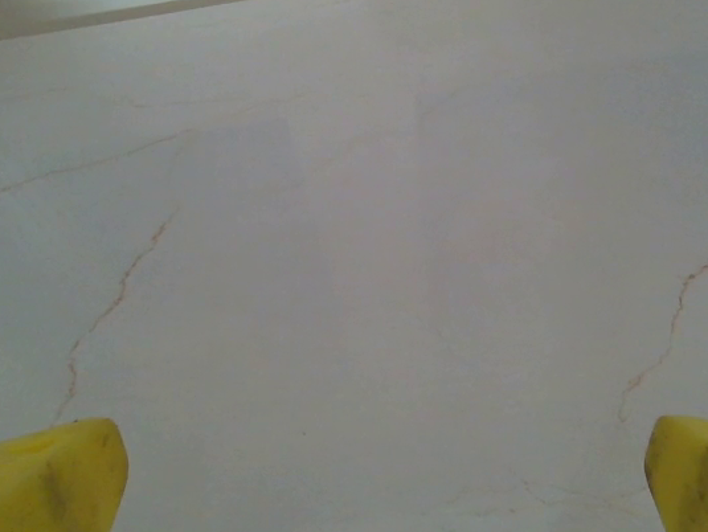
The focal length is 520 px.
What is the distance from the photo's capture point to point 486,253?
0.20 metres

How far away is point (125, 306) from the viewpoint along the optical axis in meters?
0.21

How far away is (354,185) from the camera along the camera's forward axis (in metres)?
0.23

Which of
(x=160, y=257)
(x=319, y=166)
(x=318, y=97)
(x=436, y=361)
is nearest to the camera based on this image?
(x=436, y=361)

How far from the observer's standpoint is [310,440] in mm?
161

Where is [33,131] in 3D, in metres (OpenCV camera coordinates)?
(-0.182, -0.076, 0.298)

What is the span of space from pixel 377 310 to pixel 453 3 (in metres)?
0.24

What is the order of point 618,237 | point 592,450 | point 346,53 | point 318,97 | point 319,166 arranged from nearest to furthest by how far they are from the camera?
1. point 592,450
2. point 618,237
3. point 319,166
4. point 318,97
5. point 346,53

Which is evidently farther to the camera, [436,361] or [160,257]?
[160,257]

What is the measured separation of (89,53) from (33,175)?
128 millimetres

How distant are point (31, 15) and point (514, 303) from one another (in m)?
0.42

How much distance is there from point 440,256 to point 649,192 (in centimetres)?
9.1

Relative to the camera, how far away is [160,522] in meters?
0.15

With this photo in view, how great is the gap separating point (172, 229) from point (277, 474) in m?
0.12

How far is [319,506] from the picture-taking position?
149mm

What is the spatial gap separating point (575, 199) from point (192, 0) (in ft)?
1.07

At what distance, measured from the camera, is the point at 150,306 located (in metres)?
0.20

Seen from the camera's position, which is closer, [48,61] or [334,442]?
[334,442]

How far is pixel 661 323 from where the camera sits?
16.8cm

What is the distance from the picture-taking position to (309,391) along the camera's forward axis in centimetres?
17.2

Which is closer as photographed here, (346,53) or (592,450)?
(592,450)

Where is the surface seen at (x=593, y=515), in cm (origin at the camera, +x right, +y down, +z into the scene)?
(6.4, 6.7, 13.7)

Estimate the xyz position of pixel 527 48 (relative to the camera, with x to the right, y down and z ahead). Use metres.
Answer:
(0.098, -0.123, 0.285)
